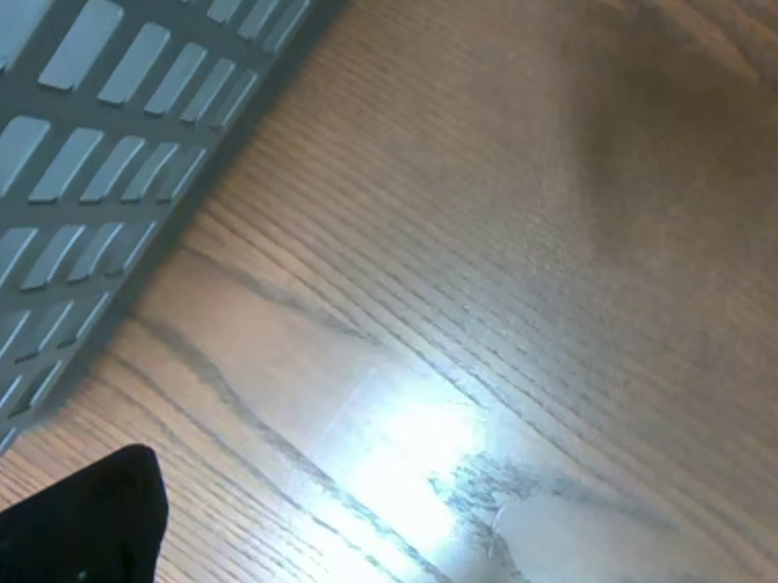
> For alignment with the grey plastic lattice basket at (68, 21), how should the TCP move across and up or down in its own frame, in cm? Reply in plain English.
To line the gripper up with the grey plastic lattice basket, it should move 9.9 cm to the left and 5.1 cm up.
> How far ahead, along the approach direction, is the grey plastic lattice basket from the gripper fingers, in cm? Reply in plain English.
Only counting the approach direction, the grey plastic lattice basket is forward of the fingertip plane by 9.8 cm.
